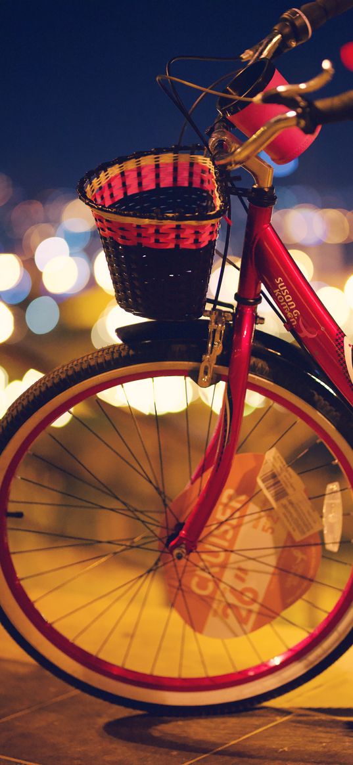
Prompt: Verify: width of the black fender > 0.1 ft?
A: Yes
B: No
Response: A

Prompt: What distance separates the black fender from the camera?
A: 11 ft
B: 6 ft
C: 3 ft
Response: B

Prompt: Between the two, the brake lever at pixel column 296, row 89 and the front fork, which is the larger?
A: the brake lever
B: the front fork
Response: B

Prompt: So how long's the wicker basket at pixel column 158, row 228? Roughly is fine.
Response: 1 ft

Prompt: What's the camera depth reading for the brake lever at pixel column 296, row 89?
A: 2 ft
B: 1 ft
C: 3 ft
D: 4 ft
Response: D

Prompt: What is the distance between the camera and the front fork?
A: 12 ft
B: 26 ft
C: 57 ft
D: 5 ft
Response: D

